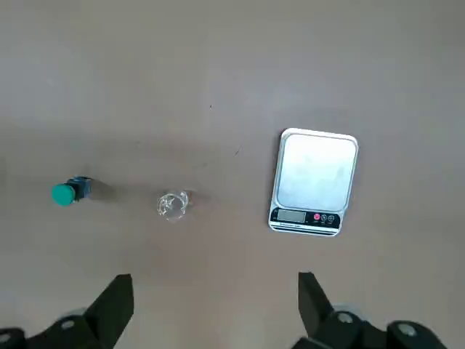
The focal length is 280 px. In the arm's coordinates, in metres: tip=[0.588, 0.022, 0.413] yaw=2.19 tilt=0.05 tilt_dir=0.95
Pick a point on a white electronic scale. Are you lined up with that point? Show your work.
White electronic scale: pixel (314, 181)
Spot straight below the gripper: (226, 169)
Offset right in the image: about 0.165 m
Offset up in the image: about -0.020 m
Image right, in the arm's axes = (cos(yaw), sin(yaw)) = (cos(2.19), sin(2.19)) = (-0.580, 0.814)
Image up, in the arm's axes = (-sin(yaw), cos(yaw)) = (-0.814, -0.580)
Move = offset right * image right + offset up * image up = 0.165 * (-0.580, 0.814) + (-0.020) * (-0.814, -0.580) = (-0.079, 0.146) m
New position = tip + move = (0.588, 0.022) + (-0.079, 0.146) = (0.509, 0.168) m
Distance to move = sqrt((-0.079)^2 + 0.146^2) = 0.166 m
Lined up (within 0.02 m)? 0.166 >= 0.02, so no
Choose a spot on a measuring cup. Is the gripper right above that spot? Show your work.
Measuring cup: pixel (173, 206)
Spot straight below the gripper: (226, 169)
Offset right in the image: about -0.107 m
Offset up in the image: about -0.073 m
Image right, in the arm's axes = (cos(yaw), sin(yaw)) = (cos(2.19), sin(2.19)) = (-0.580, 0.814)
Image up, in the arm's axes = (-sin(yaw), cos(yaw)) = (-0.814, -0.580)
Move = offset right * image right + offset up * image up = -0.107 * (-0.580, 0.814) + (-0.073) * (-0.814, -0.580) = (0.121, -0.045) m
New position = tip + move = (0.588, 0.022) + (0.121, -0.045) = (0.709, -0.023) m
Distance to move = sqrt(0.121^2 + (-0.045)^2) = 0.129 m
Lined up (within 0.02 m)? 0.129 >= 0.02, so no
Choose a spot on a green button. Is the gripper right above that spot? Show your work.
Green button: pixel (65, 193)
Spot straight below the gripper: (226, 169)
Offset right in the image: about -0.276 m
Offset up in the image: about -0.028 m
Image right, in the arm's axes = (cos(yaw), sin(yaw)) = (cos(2.19), sin(2.19)) = (-0.580, 0.814)
Image up, in the arm's axes = (-sin(yaw), cos(yaw)) = (-0.814, -0.580)
Move = offset right * image right + offset up * image up = -0.276 * (-0.580, 0.814) + (-0.028) * (-0.814, -0.580) = (0.183, -0.208) m
New position = tip + move = (0.588, 0.022) + (0.183, -0.208) = (0.771, -0.186) m
Distance to move = sqrt(0.183^2 + (-0.208)^2) = 0.277 m
Lined up (within 0.02 m)? 0.277 >= 0.02, so no
